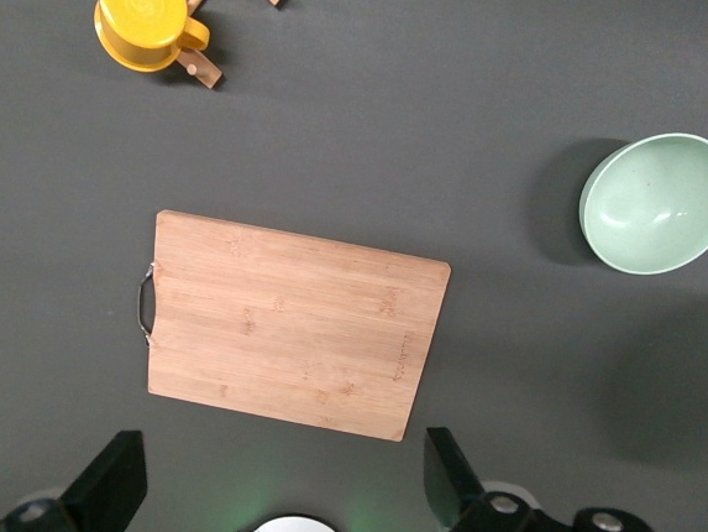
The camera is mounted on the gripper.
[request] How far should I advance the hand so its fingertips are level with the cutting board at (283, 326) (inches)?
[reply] Looks like 15.7 in.
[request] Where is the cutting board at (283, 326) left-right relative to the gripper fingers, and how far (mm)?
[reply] 29 mm to the left, roughly.
